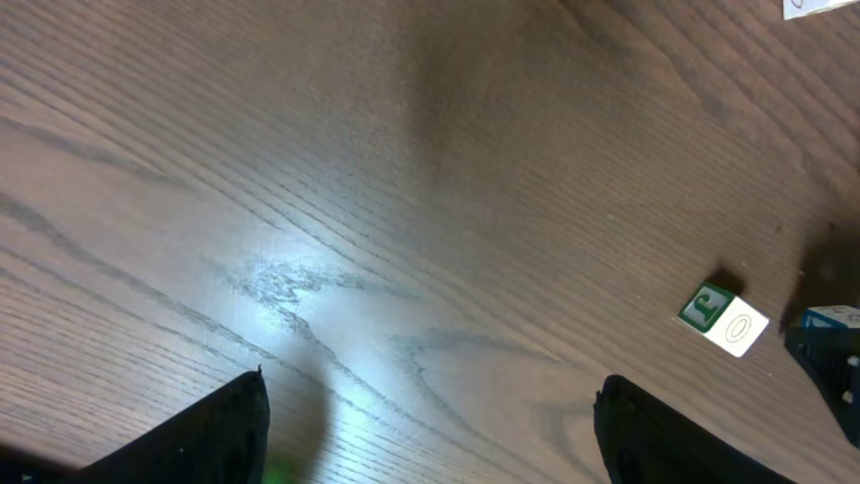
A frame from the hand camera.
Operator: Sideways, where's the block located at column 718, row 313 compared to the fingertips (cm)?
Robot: 17.5 to the right
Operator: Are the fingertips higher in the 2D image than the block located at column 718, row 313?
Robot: no
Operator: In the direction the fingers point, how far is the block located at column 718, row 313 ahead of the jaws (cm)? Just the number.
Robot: 14.9
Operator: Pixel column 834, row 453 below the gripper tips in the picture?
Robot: yes
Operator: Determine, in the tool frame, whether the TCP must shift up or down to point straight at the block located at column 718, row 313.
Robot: down
